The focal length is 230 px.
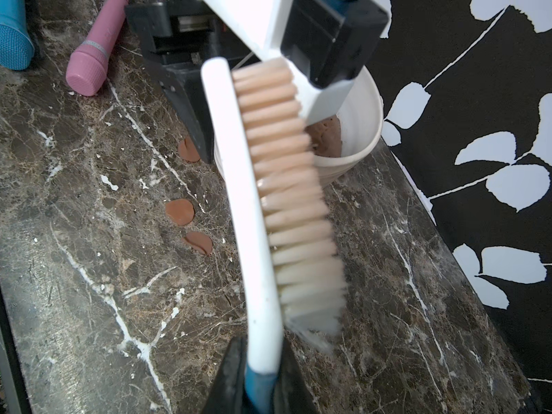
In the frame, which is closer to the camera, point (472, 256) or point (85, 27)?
point (85, 27)

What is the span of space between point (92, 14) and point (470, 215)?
79.1cm

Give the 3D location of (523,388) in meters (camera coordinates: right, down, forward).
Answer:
(0.480, 0.331, 0.487)

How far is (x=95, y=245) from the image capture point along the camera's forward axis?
0.926ft

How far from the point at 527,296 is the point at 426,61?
455mm

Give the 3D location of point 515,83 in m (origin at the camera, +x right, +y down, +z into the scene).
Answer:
(0.375, -0.181, 0.405)

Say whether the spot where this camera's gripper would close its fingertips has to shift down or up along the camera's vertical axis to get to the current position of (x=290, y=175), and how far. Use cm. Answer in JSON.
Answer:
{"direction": "up", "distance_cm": 6.2}

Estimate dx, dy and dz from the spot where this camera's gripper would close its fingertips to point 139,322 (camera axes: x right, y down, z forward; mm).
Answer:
(-165, 83, 181)

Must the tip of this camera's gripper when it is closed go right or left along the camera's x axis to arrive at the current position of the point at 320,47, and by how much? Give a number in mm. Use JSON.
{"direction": "right", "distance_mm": 24}

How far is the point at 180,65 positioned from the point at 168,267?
0.252 metres

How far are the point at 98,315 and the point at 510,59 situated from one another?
682 mm

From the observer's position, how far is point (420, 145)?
53.4 cm

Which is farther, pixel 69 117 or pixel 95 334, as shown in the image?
pixel 69 117

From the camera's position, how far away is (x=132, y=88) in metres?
0.374

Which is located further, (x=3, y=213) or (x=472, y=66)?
(x=472, y=66)

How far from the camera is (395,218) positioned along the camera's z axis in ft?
1.666

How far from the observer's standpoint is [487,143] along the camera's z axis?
17.80 inches

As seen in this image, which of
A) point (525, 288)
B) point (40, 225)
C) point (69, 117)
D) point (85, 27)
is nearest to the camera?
point (40, 225)

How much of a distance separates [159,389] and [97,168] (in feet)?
0.937

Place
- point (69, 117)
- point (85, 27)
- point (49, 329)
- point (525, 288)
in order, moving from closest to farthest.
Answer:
point (49, 329)
point (69, 117)
point (85, 27)
point (525, 288)

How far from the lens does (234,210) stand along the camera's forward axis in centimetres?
6.5

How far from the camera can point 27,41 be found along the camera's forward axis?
0.303m

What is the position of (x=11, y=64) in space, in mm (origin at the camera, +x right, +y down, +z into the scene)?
(-371, -186, 298)

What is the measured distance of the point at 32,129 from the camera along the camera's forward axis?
0.970 ft

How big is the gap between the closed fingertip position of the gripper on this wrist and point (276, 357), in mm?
38

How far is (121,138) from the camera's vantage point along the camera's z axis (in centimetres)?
33.9

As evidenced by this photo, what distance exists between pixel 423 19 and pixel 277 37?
1.723 feet
